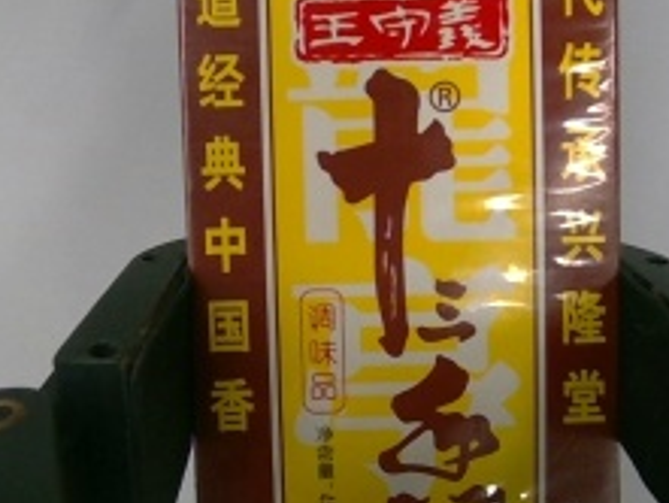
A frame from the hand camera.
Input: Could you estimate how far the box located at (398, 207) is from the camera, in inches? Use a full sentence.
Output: The distance from the camera to the box located at (398, 207) is 3.2 inches.
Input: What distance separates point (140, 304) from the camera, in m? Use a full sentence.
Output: Point (140, 304) has a depth from the camera of 0.075 meters.
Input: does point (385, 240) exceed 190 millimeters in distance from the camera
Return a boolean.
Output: false
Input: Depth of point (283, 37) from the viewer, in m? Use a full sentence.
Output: Relative to the camera, point (283, 37) sits at a depth of 0.079 meters.
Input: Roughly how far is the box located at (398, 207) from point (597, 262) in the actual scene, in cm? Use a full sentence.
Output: distance from the box located at (398, 207) to point (597, 262) is roughly 2.5 centimeters
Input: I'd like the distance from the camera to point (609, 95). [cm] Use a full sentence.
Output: The estimated depth of point (609, 95) from the camera is 7.9 centimeters.
